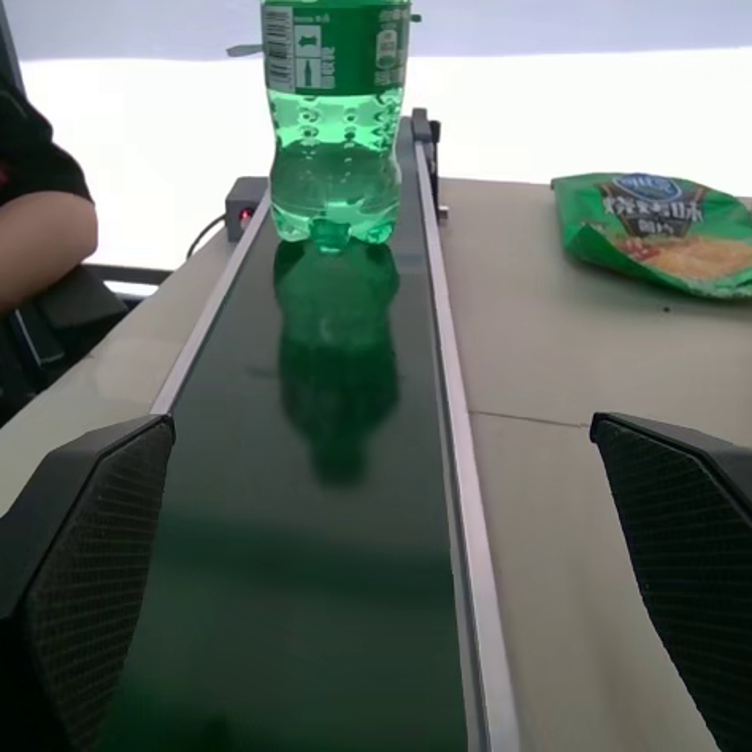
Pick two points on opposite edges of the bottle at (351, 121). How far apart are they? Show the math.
Real size ≈ 5.8 cm
Opposite edges: (273, 121), (399, 121)
Size in pixels = 399 − 273 = 126 px
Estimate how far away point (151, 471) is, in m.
0.09
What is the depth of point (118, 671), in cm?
7.5
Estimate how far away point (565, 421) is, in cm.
28.9
